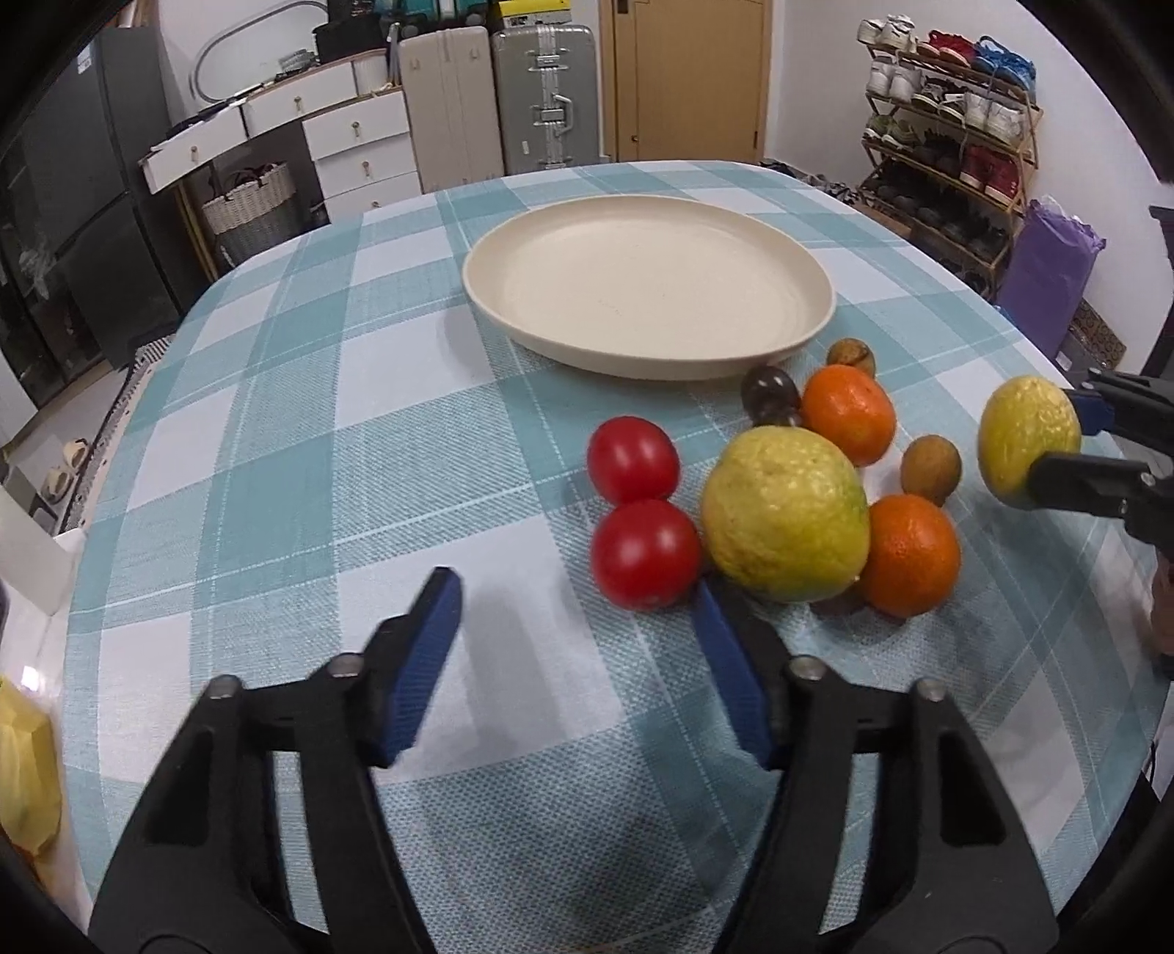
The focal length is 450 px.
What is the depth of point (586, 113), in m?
1.289
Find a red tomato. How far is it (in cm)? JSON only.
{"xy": [646, 548], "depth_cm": 10.2}
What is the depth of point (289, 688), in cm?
6.6
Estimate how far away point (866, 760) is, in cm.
9.7
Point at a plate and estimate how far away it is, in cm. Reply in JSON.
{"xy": [625, 286], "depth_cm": 24.9}
